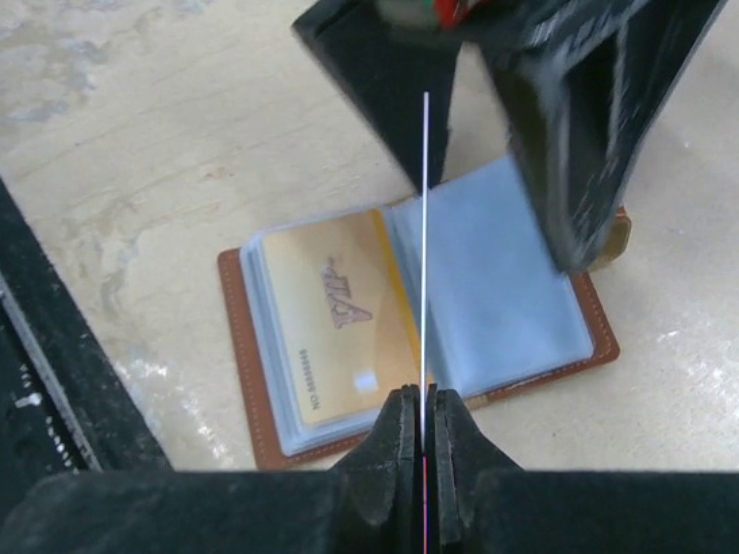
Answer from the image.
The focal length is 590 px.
Comparing how far the spot at pixel x=104, y=89 and the spot at pixel x=147, y=442 are from the camera, the nearer is the spot at pixel x=147, y=442.
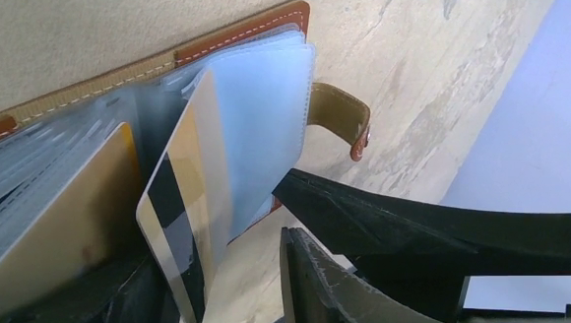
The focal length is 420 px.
Comparing how far the spot at pixel x=352, y=121 and the spot at pixel x=414, y=176 are from the camera, the nearer is the spot at pixel x=352, y=121.
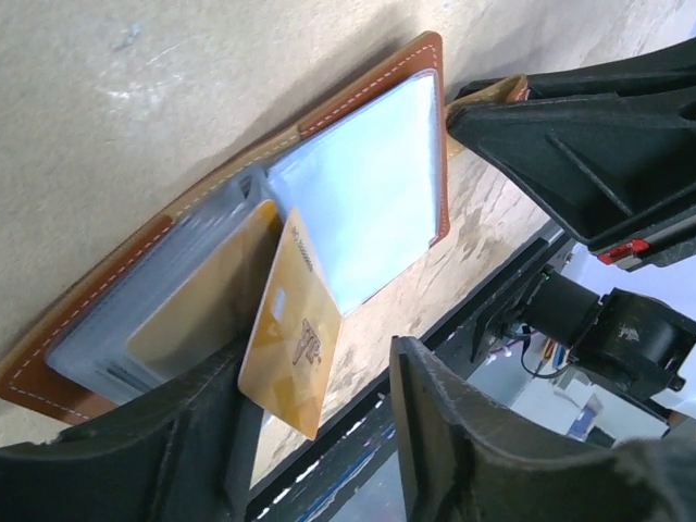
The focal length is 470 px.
Comparing how far the spot at pixel x=407, y=412 and the spot at pixel x=486, y=309 are from the camera, the nearer is the spot at pixel x=407, y=412.
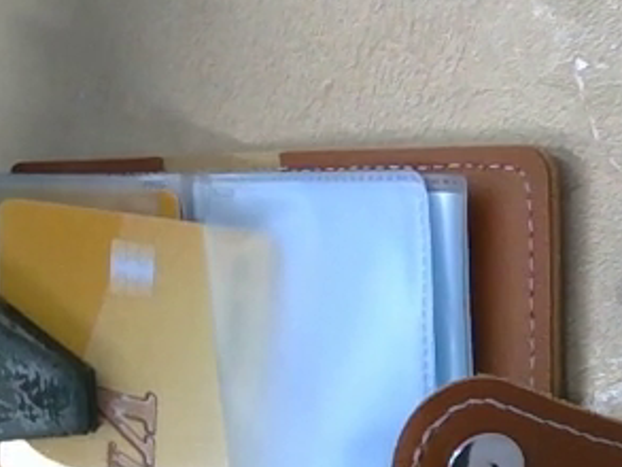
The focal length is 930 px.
Comparing how far the spot at pixel x=13, y=52 and the spot at pixel x=512, y=105 are from the camera, the nearer is the spot at pixel x=512, y=105.
